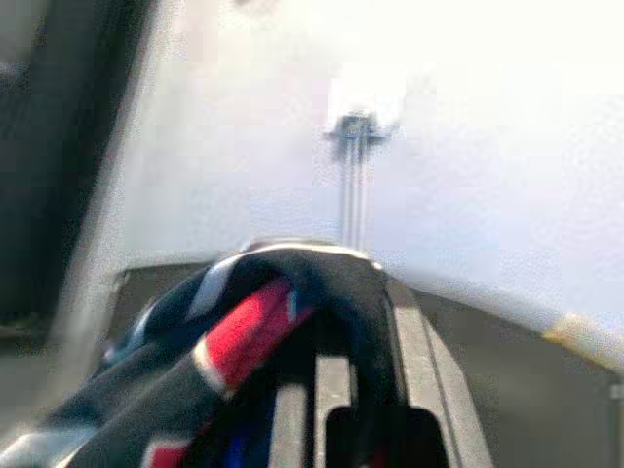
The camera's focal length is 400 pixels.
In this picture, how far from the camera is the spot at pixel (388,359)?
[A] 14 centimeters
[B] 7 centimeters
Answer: B
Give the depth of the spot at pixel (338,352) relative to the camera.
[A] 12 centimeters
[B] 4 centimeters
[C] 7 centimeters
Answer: C
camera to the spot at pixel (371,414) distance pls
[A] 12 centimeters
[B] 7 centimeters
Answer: B
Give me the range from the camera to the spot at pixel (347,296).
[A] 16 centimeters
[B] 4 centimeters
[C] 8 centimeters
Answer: C
